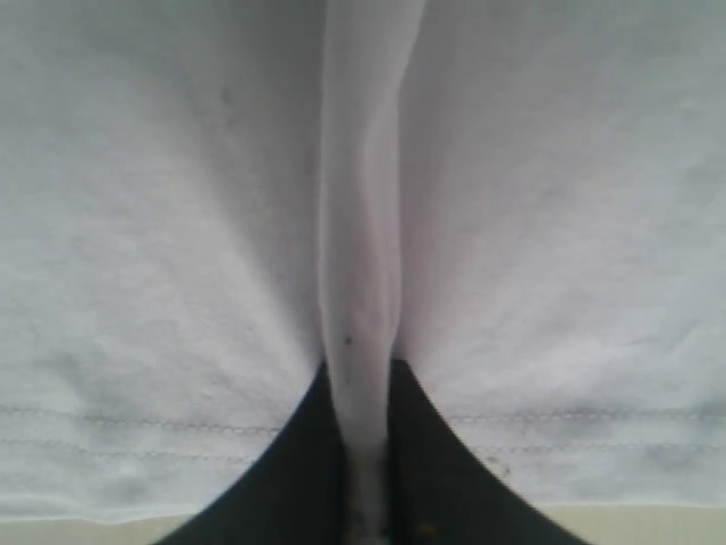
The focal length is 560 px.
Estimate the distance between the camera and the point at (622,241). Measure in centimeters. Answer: 11.8 cm.
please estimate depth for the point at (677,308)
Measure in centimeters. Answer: 12.2 cm.
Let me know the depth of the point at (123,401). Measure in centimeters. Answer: 13.8 cm.
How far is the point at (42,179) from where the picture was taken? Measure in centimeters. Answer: 11.6 cm.
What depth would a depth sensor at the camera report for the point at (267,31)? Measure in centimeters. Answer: 10.4 cm.
